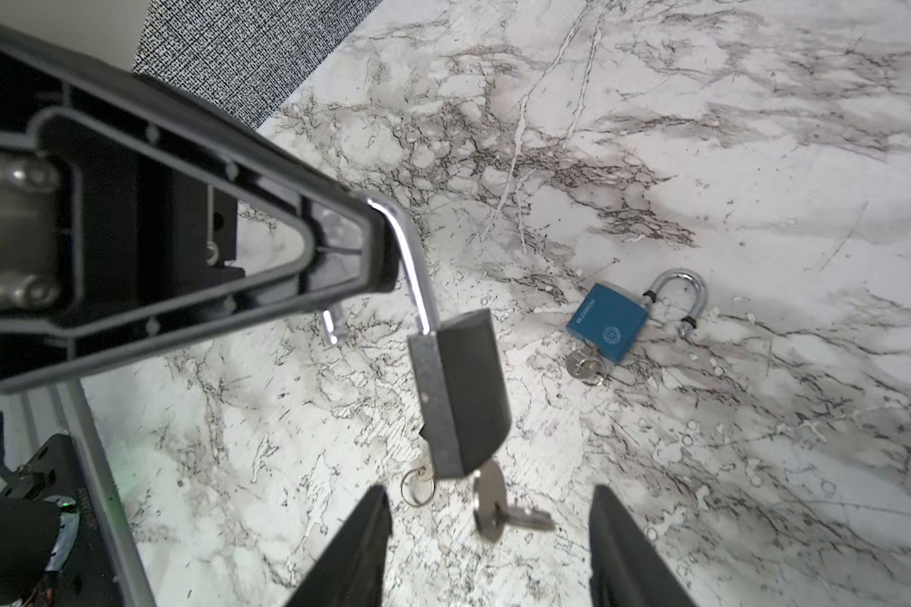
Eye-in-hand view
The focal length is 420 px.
**How far to go forward till I'm level with the dark grey padlock at (453, 347) in centimeters?**
0.8 centimeters

**Which horizontal and vertical shift centers the end effector on the dark grey padlock at (453, 347)?
(1) 0.7 centimeters left, 3.6 centimeters down
(2) 0.7 centimeters left, 3.6 centimeters up**
2

